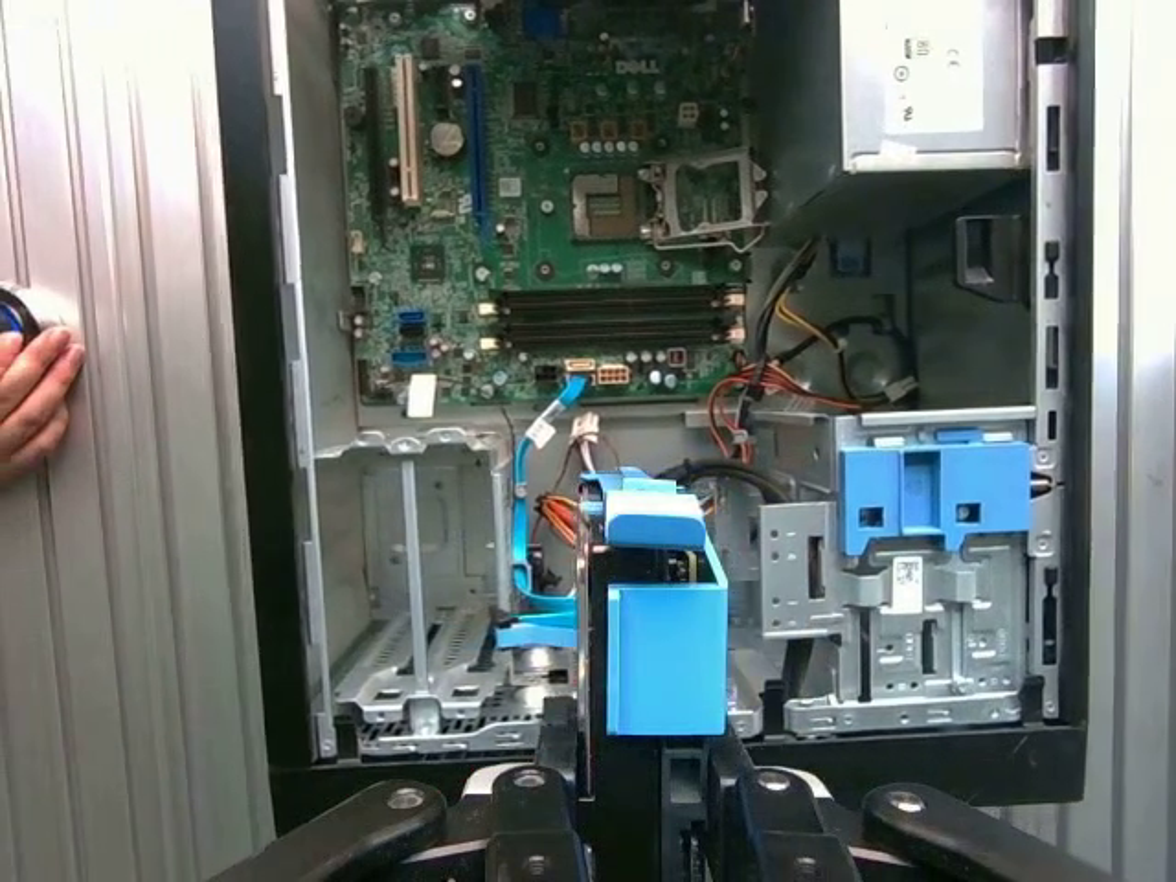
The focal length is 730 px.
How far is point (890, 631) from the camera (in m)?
0.32
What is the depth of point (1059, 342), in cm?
30.9
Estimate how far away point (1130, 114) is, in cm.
47.0
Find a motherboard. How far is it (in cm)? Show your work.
Pixel: (557, 188)
Endpoints: (348, 205), (763, 193)
Apparent span = √((763 - 348)² + (205 - 193)²) = 415 px
Actual span ≈ 24.8 cm
Depth = focal length × actual span / apparent span = 730 × 24.8 / 415 = 43.6 cm
